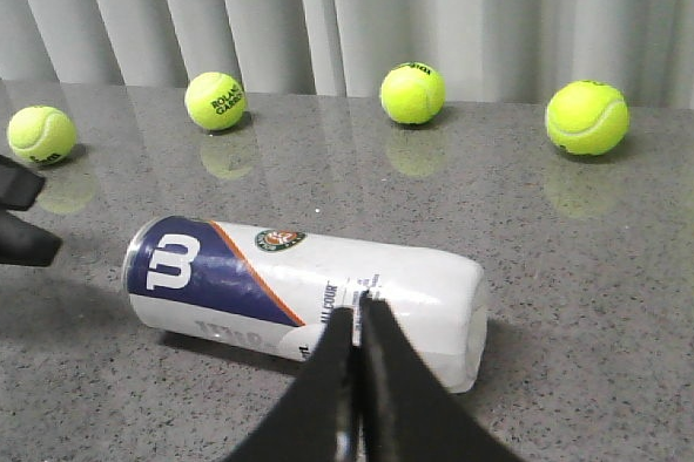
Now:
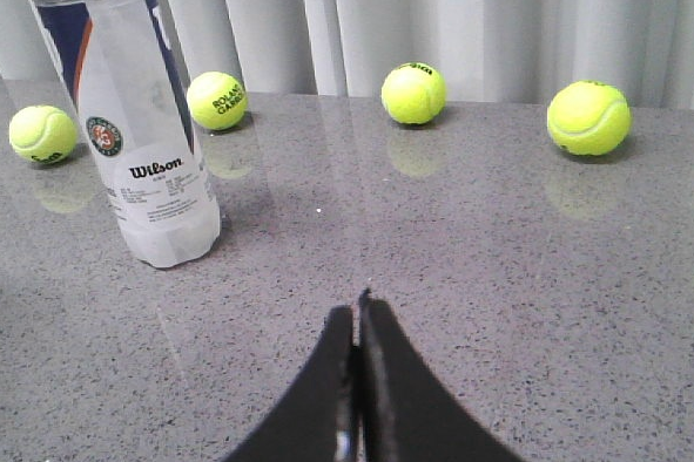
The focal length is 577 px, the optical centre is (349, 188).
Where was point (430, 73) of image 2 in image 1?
[428, 73]
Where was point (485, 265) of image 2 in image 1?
[484, 265]
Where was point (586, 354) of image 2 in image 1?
[584, 354]
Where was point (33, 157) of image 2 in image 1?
[31, 158]
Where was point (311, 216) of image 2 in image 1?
[310, 216]
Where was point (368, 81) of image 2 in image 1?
[366, 81]
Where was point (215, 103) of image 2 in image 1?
[214, 104]
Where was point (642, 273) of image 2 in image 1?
[641, 273]
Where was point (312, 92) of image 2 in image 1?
[311, 92]
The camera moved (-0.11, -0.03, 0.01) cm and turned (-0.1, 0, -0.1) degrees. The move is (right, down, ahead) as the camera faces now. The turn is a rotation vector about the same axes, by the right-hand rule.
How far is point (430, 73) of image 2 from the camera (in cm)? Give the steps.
Match in image 1: (428, 73)
Lens distortion: small
Without the rotation = (428, 73) rotated by (0.1, 0, 0.1) degrees = (428, 72)
Disparity in x = 428 - 430 = -2 px, too small to triangulate
Depth by eye ≈ 60.7 cm
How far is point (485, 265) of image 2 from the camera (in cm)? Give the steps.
Match in image 1: (484, 265)
Lens distortion: small
Without the rotation = (484, 265) rotated by (0.1, 0, 0.1) degrees = (484, 264)
Disparity in x = 484 - 485 = -1 px, too small to triangulate
Depth by eye ≈ 40.7 cm
